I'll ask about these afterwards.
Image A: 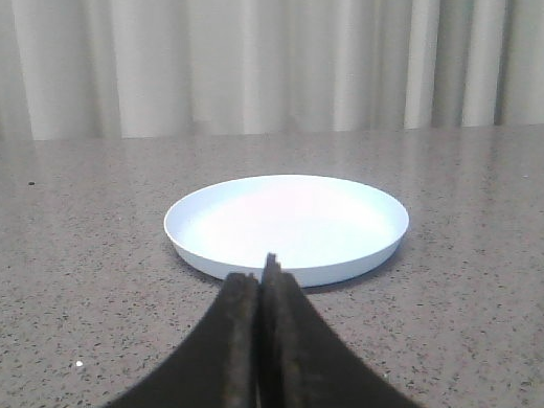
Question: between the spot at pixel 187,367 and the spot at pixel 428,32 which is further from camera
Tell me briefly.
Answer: I think the spot at pixel 428,32.

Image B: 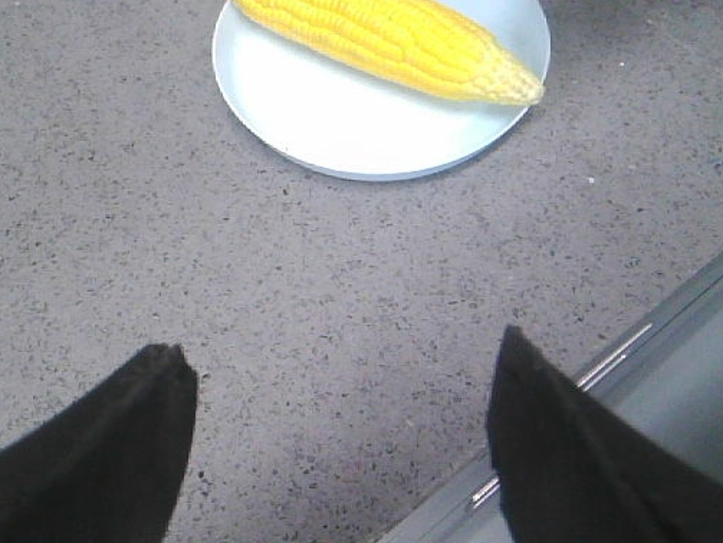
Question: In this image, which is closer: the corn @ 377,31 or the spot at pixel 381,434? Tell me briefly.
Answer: It looks like the spot at pixel 381,434 is nearer.

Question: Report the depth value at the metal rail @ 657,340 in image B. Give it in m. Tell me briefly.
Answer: 0.319 metres, roughly.

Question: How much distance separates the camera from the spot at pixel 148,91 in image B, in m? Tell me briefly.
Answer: 0.393 metres from the camera.

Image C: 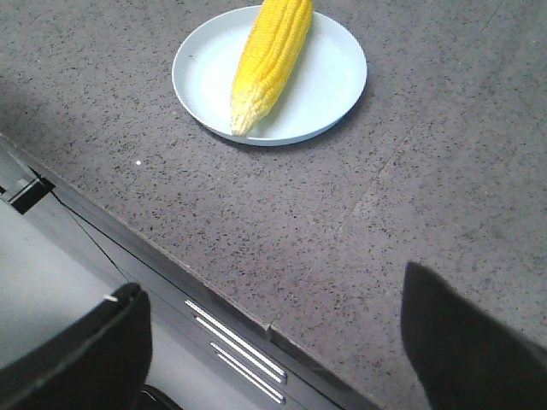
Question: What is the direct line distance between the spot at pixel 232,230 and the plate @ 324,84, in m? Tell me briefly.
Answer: I'd say 0.177 metres.

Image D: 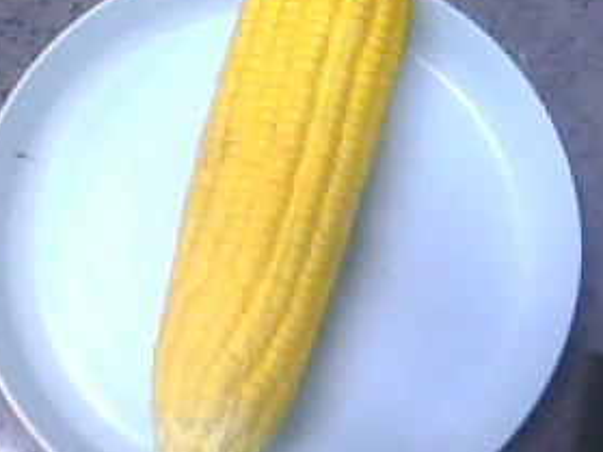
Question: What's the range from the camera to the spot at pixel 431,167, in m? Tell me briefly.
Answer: The camera is 0.342 metres from the spot at pixel 431,167.

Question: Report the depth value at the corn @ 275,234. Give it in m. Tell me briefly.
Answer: The corn @ 275,234 sits about 0.291 metres away.

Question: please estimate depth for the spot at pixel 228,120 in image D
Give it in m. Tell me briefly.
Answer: It's 0.301 metres away.

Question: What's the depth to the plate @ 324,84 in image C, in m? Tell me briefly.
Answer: Roughly 0.410 metres from the viewpoint.

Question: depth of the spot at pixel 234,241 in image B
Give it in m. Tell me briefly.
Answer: Its depth is about 0.346 metres.

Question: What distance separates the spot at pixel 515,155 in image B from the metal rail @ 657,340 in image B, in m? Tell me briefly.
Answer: My estimate is 0.114 metres.

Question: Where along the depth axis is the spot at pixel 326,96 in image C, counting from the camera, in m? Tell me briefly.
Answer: It's about 0.400 metres away.

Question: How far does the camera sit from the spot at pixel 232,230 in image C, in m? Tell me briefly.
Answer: Its depth is about 0.331 metres.

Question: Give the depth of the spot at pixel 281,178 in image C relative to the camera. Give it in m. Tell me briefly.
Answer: About 0.357 metres.

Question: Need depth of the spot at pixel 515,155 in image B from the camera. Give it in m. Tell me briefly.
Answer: Depth: 0.367 metres.

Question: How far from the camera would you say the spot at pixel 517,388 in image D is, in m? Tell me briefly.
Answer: I'd say 0.314 metres.

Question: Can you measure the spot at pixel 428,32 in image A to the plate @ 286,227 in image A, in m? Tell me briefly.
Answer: 0.431 metres or so.

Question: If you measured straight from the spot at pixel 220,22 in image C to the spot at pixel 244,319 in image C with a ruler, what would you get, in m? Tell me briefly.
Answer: I'd say 0.304 metres.

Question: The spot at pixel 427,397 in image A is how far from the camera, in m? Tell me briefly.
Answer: 0.236 metres or so.

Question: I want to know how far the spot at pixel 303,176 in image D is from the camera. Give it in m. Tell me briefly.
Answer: The camera is 0.294 metres from the spot at pixel 303,176 in image D.

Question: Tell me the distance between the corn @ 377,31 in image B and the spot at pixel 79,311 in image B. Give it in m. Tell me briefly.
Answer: Best guess: 0.199 metres.

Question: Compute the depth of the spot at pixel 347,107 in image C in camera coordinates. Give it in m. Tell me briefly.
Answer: Looks like 0.372 metres.

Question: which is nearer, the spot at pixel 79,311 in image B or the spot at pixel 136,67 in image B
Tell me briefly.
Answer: The spot at pixel 79,311 in image B, I think.

